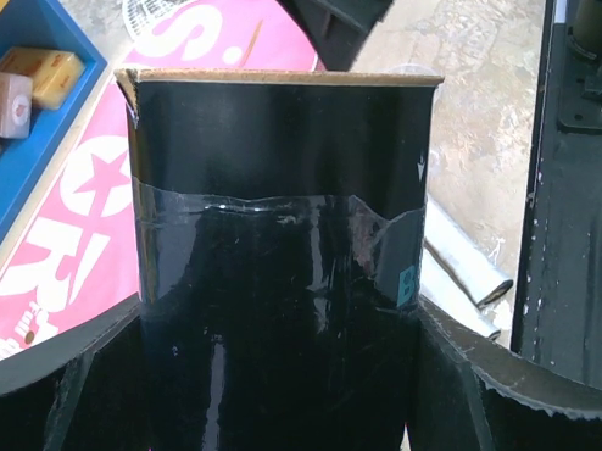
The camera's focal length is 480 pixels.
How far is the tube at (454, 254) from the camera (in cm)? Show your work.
Physical span ≈ 2.6 cm
Opposite edges: (445, 264), (470, 240)
Span in the image = √((470 - 445)² + (264 - 240)²) = 35 px
Depth = focal length × physical span / span in the image = 480 × 2.6 / 35 = 35.7 cm
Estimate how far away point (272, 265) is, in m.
0.082
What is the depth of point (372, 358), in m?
0.094
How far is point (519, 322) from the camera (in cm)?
33.6
